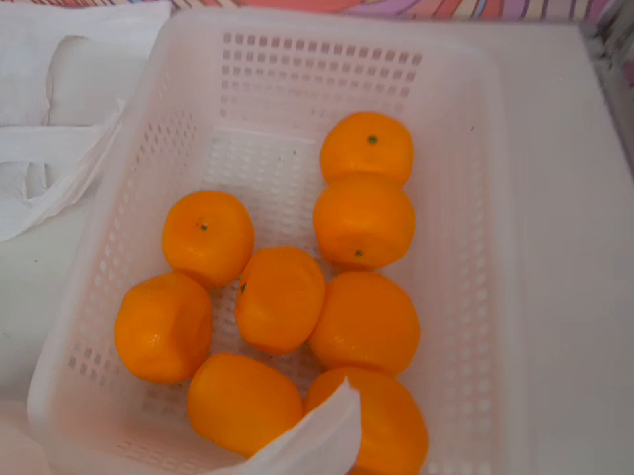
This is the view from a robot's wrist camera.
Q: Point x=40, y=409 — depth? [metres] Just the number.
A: 0.218
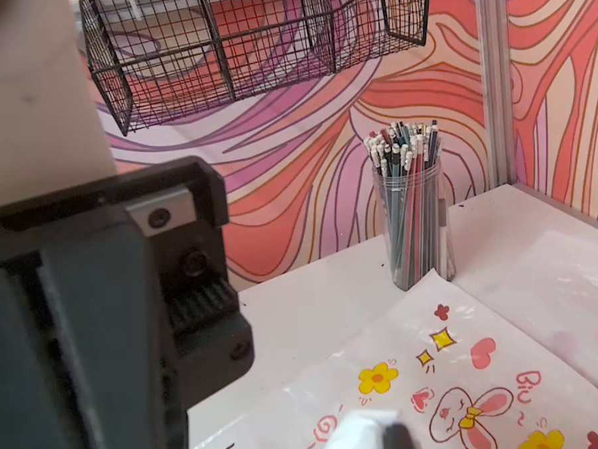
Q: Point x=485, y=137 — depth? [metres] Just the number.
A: 0.738
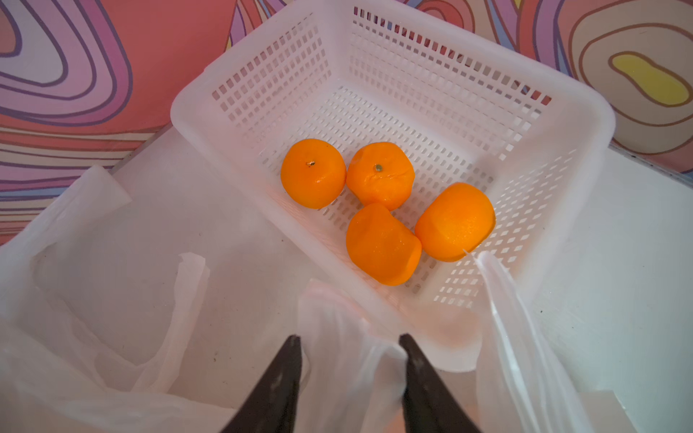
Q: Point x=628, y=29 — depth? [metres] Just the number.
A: 0.272
